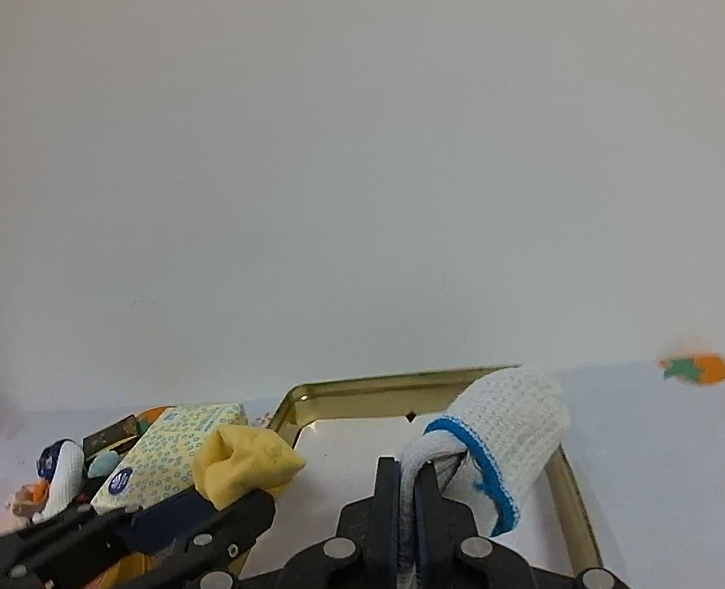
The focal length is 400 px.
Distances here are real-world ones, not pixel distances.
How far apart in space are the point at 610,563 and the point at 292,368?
0.32 metres

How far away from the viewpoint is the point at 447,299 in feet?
1.07

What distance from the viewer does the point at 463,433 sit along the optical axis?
4.51 inches

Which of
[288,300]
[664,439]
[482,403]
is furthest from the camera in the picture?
[288,300]

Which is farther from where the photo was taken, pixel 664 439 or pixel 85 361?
pixel 85 361

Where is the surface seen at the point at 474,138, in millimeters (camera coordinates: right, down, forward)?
(80, -120, 273)

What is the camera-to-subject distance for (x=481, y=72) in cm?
25.2

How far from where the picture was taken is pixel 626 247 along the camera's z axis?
0.28 meters

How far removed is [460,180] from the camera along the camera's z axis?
28.7 cm

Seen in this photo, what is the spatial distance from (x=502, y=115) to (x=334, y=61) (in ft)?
0.43

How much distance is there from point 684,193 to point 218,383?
19.32 inches

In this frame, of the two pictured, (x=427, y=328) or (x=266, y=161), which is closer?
(x=266, y=161)

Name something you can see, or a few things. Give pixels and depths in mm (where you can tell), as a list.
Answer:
- blue band (489,472)
- white tablecloth (718,470): 180 mm

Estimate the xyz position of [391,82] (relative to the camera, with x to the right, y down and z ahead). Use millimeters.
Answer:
(17, -161, 267)

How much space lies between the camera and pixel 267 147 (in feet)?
0.99

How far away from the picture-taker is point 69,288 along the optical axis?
0.39 meters

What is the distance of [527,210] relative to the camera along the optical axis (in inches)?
11.24

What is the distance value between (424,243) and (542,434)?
0.21 m
